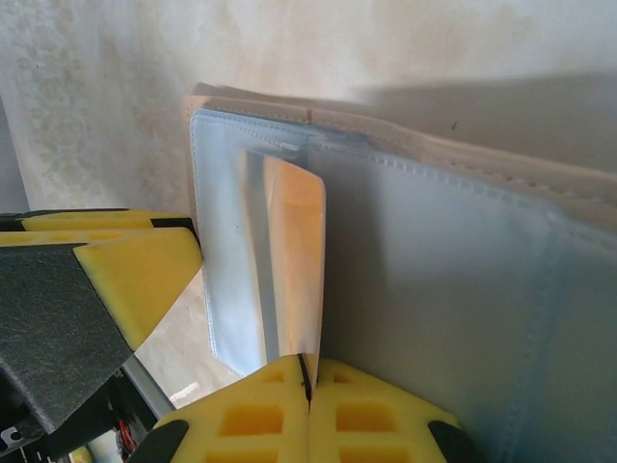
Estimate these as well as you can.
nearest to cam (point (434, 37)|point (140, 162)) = point (434, 37)
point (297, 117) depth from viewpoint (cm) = 10.1
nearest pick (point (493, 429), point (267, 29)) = point (493, 429)
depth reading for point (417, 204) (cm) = 7.7
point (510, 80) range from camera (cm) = 6.3
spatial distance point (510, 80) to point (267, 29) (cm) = 6.5
